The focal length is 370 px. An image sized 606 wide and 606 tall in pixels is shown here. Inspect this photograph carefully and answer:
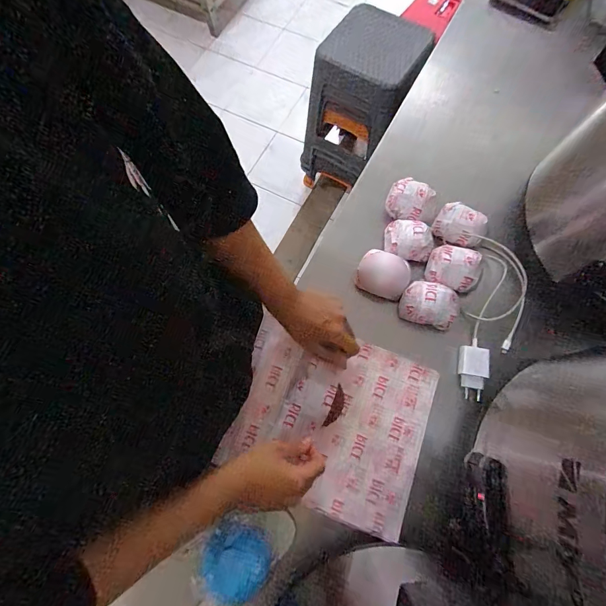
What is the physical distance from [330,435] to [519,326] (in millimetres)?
346

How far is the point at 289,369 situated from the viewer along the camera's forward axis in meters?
0.595

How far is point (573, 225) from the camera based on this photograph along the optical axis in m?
0.535

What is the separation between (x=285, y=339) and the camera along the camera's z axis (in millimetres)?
601

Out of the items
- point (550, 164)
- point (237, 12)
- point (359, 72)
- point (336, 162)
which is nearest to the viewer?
point (550, 164)

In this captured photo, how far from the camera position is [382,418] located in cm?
57.2

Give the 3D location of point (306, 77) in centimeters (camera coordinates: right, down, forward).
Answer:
(2.4, -116.3, 184.0)

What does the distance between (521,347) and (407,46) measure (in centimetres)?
98.5

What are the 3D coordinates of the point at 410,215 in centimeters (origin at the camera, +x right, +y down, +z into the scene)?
(18.7, -15.2, 62.3)

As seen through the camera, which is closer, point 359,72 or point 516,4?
point 516,4

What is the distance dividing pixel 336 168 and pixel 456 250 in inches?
37.78

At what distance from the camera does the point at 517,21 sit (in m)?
0.792

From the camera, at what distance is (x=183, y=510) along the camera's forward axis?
433 mm

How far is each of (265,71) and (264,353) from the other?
189.4 cm

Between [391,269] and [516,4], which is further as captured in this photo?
[516,4]

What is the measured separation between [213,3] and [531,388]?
2258 mm

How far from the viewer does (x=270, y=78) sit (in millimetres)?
1921

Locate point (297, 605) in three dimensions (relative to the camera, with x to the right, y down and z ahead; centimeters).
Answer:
(-0.5, 37.6, 47.9)

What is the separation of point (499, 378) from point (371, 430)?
0.219 meters

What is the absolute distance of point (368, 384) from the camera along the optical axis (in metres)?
0.587

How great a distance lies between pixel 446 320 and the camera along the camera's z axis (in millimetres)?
565

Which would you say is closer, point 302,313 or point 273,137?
point 302,313

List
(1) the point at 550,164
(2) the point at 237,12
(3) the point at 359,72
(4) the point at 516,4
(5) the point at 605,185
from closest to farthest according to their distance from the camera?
(5) the point at 605,185 < (1) the point at 550,164 < (4) the point at 516,4 < (3) the point at 359,72 < (2) the point at 237,12
